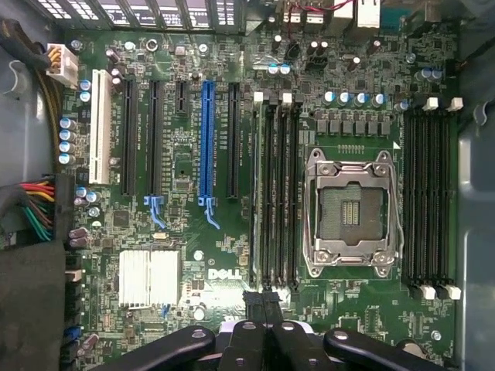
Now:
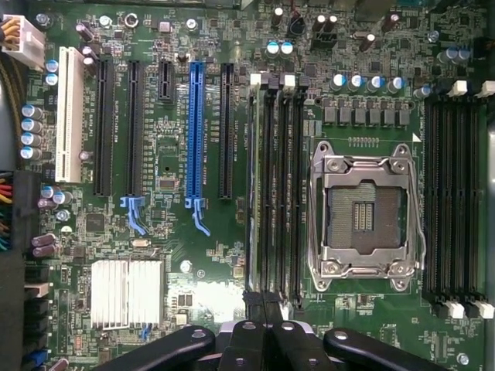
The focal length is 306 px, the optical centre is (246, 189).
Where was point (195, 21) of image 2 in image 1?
[206, 45]
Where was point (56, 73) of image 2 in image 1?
[88, 91]
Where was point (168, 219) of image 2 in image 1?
[183, 215]
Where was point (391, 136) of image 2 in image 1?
[375, 144]
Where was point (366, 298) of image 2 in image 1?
[353, 283]
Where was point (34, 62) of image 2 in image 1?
[70, 82]
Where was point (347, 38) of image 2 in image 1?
[337, 59]
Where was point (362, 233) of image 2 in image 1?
[349, 227]
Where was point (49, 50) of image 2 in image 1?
[81, 71]
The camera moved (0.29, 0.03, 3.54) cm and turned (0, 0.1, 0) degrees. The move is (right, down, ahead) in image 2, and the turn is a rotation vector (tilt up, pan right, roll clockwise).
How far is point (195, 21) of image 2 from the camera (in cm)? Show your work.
Same point in image 1: (206, 45)
Lens distortion: small
Without the rotation = (206, 45) rotated by (0, -0.1, 0) degrees = (205, 45)
Disparity in y = 45 - 21 = 24 px
Pixels from centre = 45 - 189 = -144 px
Depth = (focal length · move down - pixels from centre · move ahead) / disparity = (306 · 0.03 - (-144) · 3.54) / 24 = (9.18 - (-509.76)) / 24 = 518.94 / 24 = 21.6 cm
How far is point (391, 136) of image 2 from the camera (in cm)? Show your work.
Same point in image 1: (375, 144)
Lens distortion: small
Without the rotation = (375, 144) rotated by (0, -0.1, 0) degrees = (374, 144)
Disparity in x = 374 - 391 = -17 px
Pixels from centre = 374 - 246 = 128 px
Depth = (focal length · move right - pixels from centre · move ahead) / disparity = (306 · 0.29 - 128 · 3.54) / (-17) = (88.74 - 453.12) / (-17) = -364.38 / (-17) = 21.4 cm
